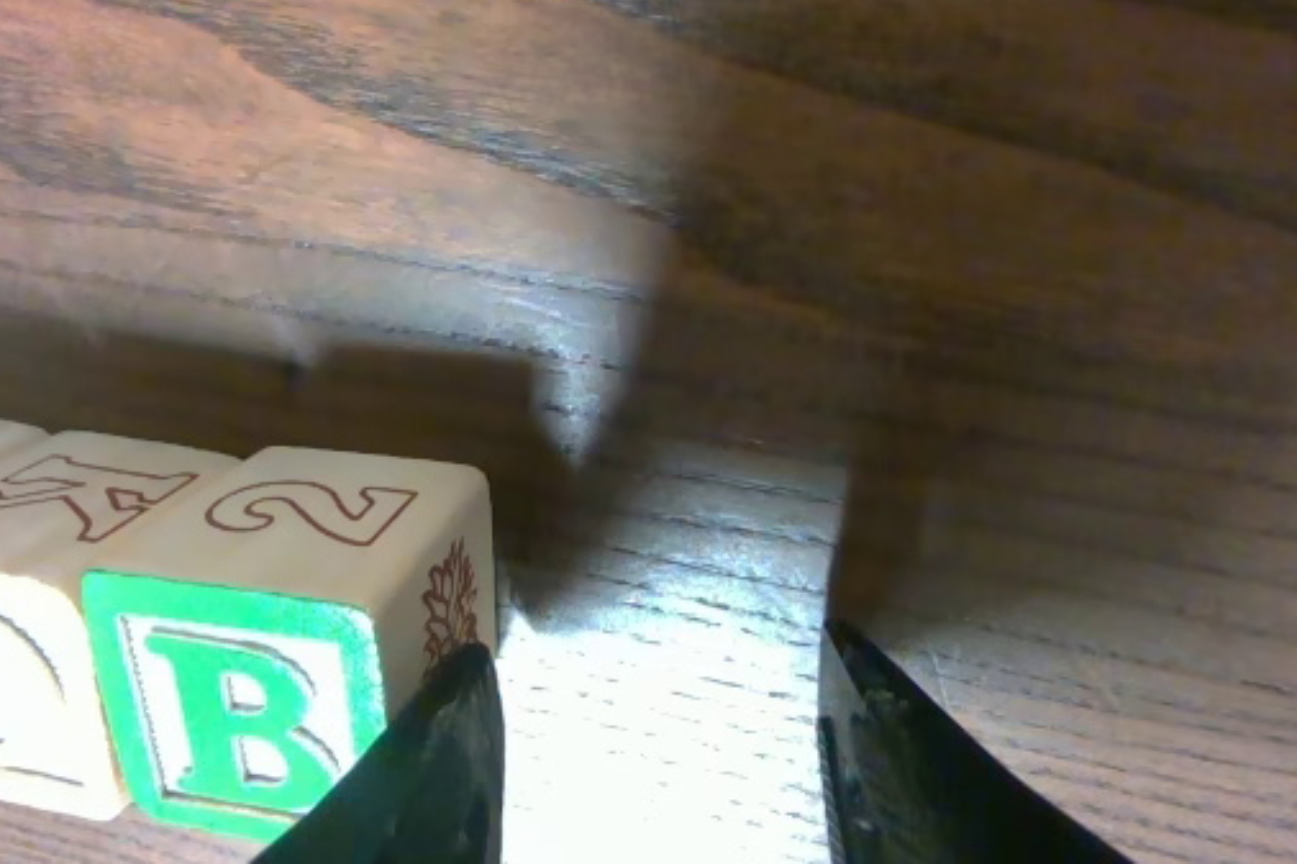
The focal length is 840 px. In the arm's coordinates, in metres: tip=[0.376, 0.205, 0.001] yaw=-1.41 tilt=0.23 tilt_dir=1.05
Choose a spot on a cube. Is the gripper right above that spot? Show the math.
Cube: pixel (285, 608)
Where the gripper would land: (645, 654)
Error right in the picture: about -0.029 m
Error up in the picture: about 0.020 m
Picture right, in the arm's axes = (cos(yaw), sin(yaw)) = (cos(-1.41), sin(-1.41)) = (0.160, -0.987)
Picture up, in the arm's axes = (-sin(yaw), cos(yaw)) = (0.987, 0.160)
Move = error right * picture right + error up * picture up = -0.029 * (0.160, -0.987) + 0.020 * (0.987, 0.160) = (0.015, 0.032) m
Target = tip + move = (0.376, 0.205) + (0.015, 0.032) = (0.391, 0.237) m
Length of the move = sqrt(0.015^2 + 0.032^2) = 0.035 m
Lined up (within 0.02 m)? 0.035 >= 0.02, so no
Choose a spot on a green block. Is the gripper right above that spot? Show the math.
Green block: pixel (239, 670)
Where the gripper would land: (645, 654)
Error right in the picture: about -0.034 m
Error up in the picture: about 0.013 m
Picture right, in the arm's axes = (cos(yaw), sin(yaw)) = (cos(-1.41), sin(-1.41)) = (0.160, -0.987)
Picture up, in the arm's axes = (-sin(yaw), cos(yaw)) = (0.987, 0.160)
Move = error right * picture right + error up * picture up = -0.034 * (0.160, -0.987) + 0.013 * (0.987, 0.160) = (0.007, 0.036) m
Target = tip + move = (0.376, 0.205) + (0.007, 0.036) = (0.383, 0.241) m
Length of the move = sqrt(0.007^2 + 0.036^2) = 0.037 m
Lined up (within 0.02 m)? 0.037 >= 0.02, so no
